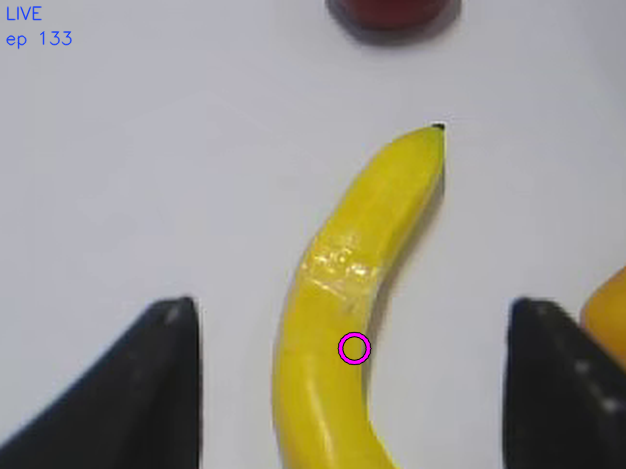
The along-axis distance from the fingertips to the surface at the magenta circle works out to 19 cm.
